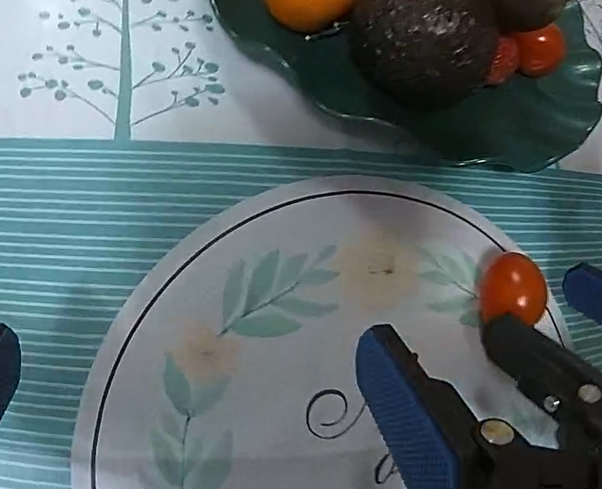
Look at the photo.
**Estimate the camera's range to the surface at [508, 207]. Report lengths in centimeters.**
Maybe 20.5 centimeters.

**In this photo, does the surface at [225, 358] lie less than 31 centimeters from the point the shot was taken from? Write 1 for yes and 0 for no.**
1

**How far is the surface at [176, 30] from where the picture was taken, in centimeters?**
It's 18.9 centimeters away.

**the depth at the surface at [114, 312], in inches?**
Close to 5.8 inches.

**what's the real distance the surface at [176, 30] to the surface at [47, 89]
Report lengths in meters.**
I get 0.062 meters.

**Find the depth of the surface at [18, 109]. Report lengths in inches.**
6.2 inches.

